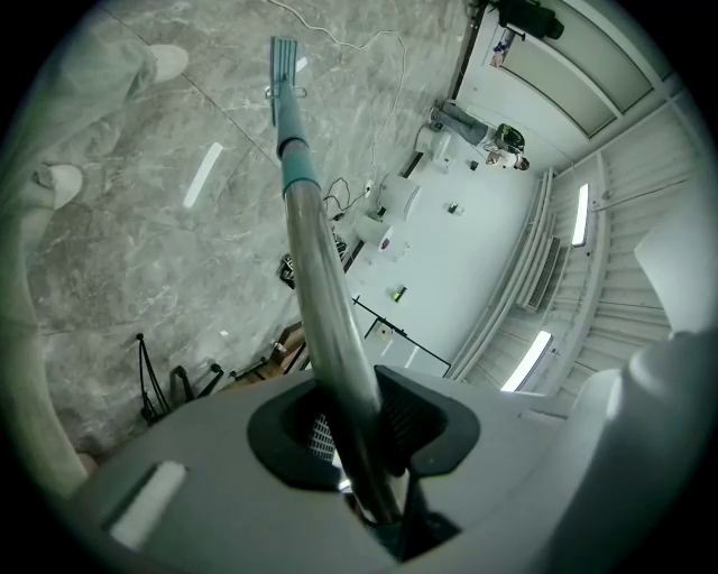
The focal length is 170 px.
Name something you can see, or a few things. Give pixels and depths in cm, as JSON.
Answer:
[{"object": "pole", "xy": [311, 241], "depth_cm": 10.7}]

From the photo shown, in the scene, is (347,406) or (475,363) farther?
(475,363)

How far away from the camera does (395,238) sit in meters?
2.356

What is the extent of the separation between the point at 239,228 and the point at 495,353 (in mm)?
3427

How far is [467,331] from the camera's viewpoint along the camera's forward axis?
2569 mm

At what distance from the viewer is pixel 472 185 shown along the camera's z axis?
2540mm

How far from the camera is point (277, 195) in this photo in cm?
74.8

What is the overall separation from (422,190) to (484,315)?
245.4 cm

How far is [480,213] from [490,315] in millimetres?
1814

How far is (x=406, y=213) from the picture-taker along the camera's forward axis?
2204 millimetres

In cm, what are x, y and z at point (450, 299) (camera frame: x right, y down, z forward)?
(152.4, 22.1, 261.7)

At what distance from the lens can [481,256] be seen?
253.3 cm

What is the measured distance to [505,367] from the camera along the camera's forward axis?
1.874m

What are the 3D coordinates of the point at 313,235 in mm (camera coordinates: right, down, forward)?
(-30, -34, 108)

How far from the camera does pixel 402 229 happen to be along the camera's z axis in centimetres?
273.2

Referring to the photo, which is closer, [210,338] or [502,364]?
[210,338]

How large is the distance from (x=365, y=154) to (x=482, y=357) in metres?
3.317
